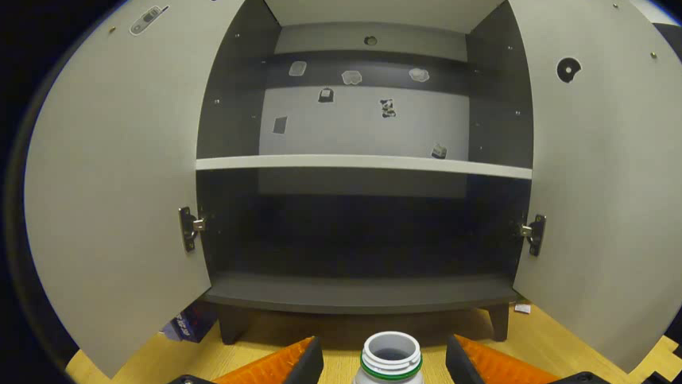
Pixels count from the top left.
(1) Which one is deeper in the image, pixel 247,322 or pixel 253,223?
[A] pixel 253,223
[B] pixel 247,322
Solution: [A]
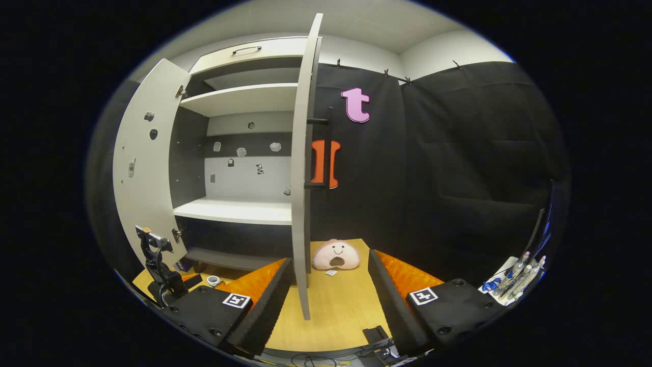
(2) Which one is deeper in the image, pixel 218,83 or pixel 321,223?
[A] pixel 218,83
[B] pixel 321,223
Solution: [B]
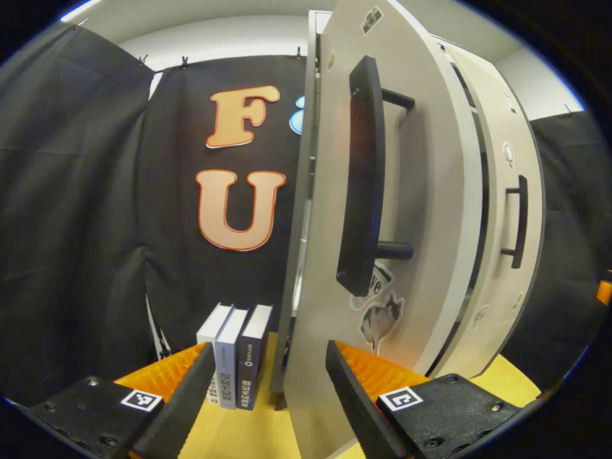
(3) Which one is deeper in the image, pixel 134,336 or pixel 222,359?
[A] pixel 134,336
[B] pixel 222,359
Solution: [A]
